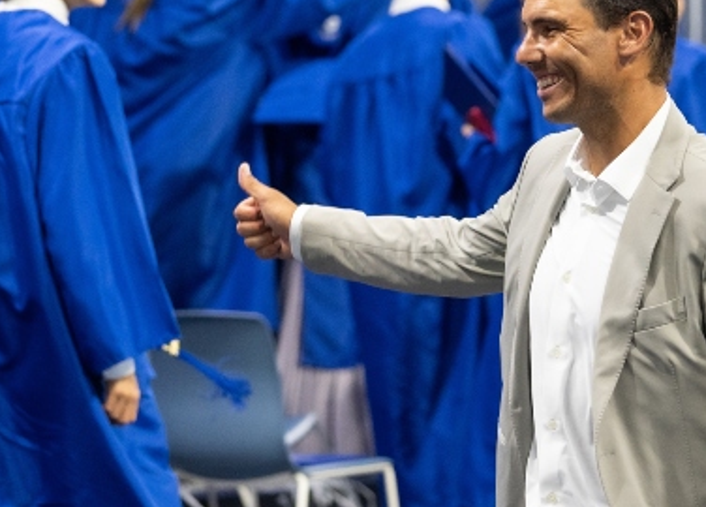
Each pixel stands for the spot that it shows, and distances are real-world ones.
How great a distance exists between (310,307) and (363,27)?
116cm

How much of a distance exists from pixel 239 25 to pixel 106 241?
3795mm

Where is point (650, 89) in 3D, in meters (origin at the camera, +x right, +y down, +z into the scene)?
(0.41, -0.23, 4.46)

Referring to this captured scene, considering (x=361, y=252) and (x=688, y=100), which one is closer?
(x=361, y=252)

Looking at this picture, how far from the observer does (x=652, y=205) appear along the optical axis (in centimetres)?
419

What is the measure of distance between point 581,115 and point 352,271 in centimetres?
48

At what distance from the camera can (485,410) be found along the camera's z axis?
9.11 meters

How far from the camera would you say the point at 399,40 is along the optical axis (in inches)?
385

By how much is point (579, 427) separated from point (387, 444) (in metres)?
5.73

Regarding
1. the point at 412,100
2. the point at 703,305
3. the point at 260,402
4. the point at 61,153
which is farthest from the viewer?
the point at 412,100

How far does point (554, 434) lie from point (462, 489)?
508 cm

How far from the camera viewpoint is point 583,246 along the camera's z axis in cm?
431

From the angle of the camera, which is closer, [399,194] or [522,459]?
[522,459]

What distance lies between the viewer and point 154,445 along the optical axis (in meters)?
6.75

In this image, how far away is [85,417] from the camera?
6578mm

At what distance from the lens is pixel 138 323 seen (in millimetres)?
6609

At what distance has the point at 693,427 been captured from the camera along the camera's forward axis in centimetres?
414

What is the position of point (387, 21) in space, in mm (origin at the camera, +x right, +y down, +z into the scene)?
(107, -712, 9871)

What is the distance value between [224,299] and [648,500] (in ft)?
22.1

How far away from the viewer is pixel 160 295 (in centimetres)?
668

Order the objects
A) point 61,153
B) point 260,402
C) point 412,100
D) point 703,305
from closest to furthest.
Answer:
1. point 703,305
2. point 61,153
3. point 260,402
4. point 412,100

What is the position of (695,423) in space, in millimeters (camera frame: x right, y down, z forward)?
(442, 219, 4141)

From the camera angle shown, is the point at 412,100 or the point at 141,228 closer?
the point at 141,228
